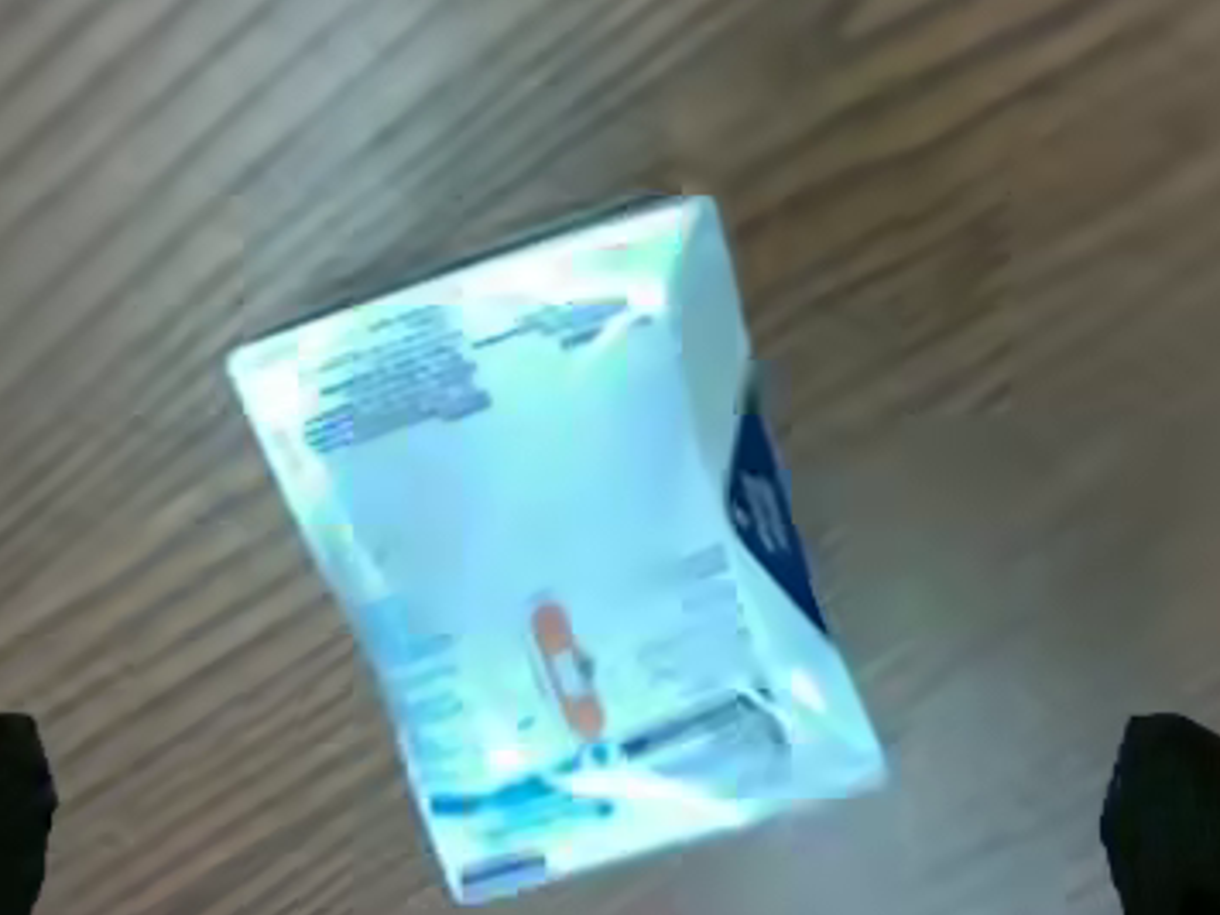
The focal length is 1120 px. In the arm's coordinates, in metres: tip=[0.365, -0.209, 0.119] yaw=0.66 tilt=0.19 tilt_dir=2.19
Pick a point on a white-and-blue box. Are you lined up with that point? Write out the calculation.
White-and-blue box: at (543, 529)
Where the gripper would land: (560, 466)
Offset right in the picture ≈ -0.003 m
Offset up in the picture ≈ -0.010 m
Picture right, in the arm's axes = (cos(yaw), sin(yaw)) = (cos(0.66), sin(0.66)) = (0.790, 0.613)
Picture up, in the arm's axes = (-sin(yaw), cos(yaw)) = (-0.613, 0.790)
Move = offset right × picture right + offset up × picture up = -0.003 × (0.790, 0.613) + (-0.010) × (-0.613, 0.790) = (0.004, -0.010) m
Target = tip + move = (0.365, -0.209) + (0.004, -0.010) = (0.369, -0.219) m
Length of the move = √(0.004² + (-0.010)²) = 0.011 m
Lined up (within 0.02 m)? 0.011 < 0.02, so yes
